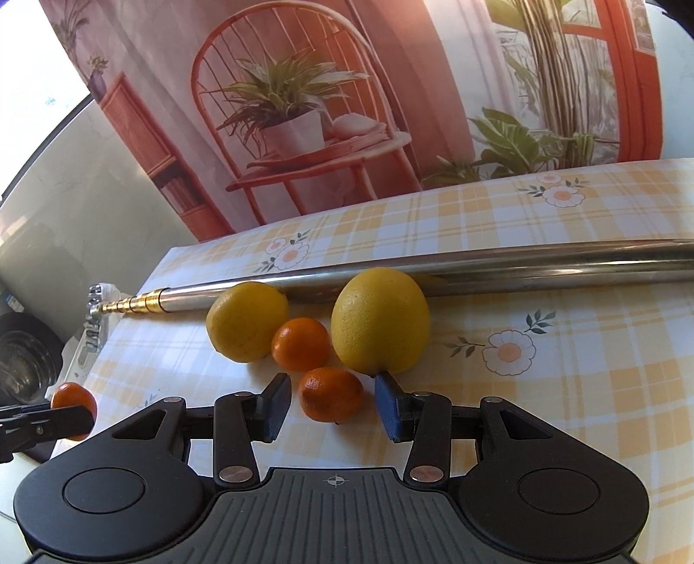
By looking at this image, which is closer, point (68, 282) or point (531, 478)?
point (531, 478)

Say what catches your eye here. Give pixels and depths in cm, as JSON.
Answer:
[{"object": "mandarin", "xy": [301, 344], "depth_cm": 19.8}, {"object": "metal pole", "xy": [498, 266], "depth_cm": 17.1}]

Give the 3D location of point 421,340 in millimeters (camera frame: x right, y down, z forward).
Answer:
(45, 19, 162)

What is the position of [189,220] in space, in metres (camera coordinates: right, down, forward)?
(-0.434, -0.250, 0.890)

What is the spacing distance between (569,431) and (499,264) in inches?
4.01

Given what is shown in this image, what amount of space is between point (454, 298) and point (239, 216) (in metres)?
0.738

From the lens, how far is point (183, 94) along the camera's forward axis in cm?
55.3

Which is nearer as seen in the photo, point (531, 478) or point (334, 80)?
point (531, 478)

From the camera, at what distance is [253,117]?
1.889 feet

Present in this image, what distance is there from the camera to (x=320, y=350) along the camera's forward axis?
0.653 ft

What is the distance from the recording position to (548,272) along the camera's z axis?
0.156 meters

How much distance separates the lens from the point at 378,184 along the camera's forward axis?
62.1cm

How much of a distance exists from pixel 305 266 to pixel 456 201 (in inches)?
6.07

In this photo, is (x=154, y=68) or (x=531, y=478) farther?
(x=154, y=68)

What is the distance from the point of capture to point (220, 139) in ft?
2.095

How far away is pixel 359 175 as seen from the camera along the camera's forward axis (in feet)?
2.027

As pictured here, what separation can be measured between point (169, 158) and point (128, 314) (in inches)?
19.86

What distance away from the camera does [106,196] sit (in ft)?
3.096
